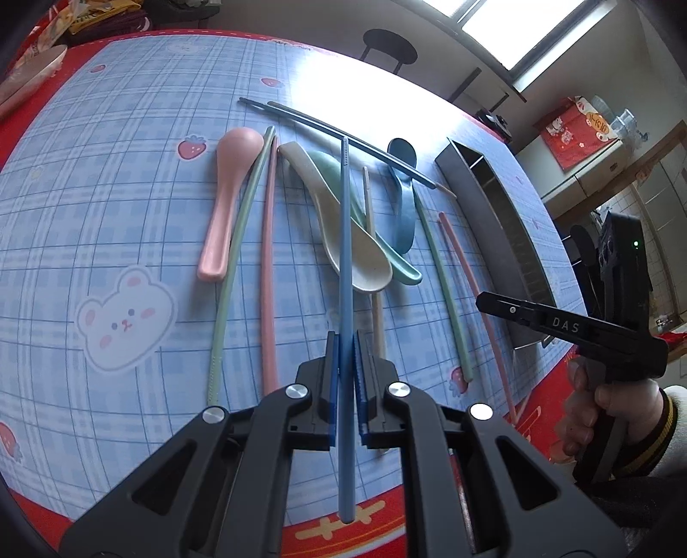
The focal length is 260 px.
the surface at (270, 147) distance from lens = 8.1 inches.
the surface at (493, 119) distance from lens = 43.8 inches.
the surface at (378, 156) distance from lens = 9.6 inches.
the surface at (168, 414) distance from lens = 4.0 inches.
